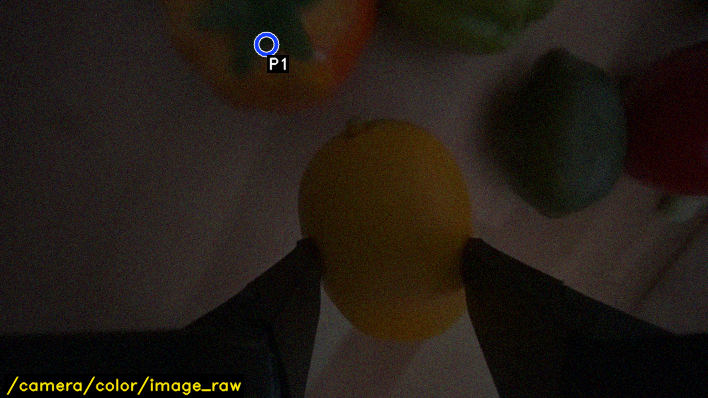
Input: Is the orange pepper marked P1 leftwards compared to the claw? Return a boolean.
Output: true
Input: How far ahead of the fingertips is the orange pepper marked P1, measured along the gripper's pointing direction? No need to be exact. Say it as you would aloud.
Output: thirty millimetres
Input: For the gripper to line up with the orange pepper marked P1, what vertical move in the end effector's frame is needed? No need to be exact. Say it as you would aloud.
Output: up sixty-two millimetres
